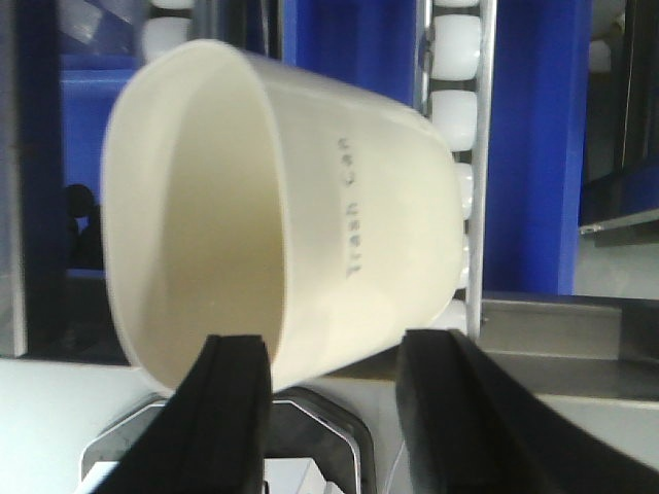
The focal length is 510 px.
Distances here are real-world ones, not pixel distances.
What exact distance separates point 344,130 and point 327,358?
0.082 metres

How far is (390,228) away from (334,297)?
0.040 meters

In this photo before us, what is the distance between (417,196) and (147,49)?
0.163 m

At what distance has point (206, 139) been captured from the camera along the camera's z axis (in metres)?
0.231

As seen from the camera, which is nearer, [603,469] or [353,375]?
[603,469]

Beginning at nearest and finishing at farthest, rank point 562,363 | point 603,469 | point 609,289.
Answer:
point 603,469 < point 562,363 < point 609,289

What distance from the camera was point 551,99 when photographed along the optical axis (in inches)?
24.70

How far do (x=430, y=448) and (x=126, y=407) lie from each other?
48.57 inches

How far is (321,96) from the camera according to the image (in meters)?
0.181

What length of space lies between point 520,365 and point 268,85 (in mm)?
205

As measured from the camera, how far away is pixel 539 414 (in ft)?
0.263

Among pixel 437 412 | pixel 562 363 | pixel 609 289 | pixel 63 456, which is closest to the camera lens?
pixel 437 412

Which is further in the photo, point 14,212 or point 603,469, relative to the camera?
point 14,212

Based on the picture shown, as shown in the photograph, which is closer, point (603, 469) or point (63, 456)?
point (603, 469)

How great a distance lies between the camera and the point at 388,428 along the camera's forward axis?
3.521ft

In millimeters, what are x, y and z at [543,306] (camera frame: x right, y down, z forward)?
(123, 44, 295)

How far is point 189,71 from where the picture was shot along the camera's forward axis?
196 millimetres

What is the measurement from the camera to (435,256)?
22.2cm

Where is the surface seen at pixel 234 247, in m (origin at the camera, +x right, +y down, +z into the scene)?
(-0.048, 0.009, 0.258)

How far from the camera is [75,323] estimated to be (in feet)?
0.961

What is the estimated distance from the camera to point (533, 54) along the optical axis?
619mm

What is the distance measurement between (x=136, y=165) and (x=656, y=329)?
28.8 centimetres

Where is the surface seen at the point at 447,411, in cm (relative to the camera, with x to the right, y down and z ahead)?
(2.1, 3.1, 8.9)
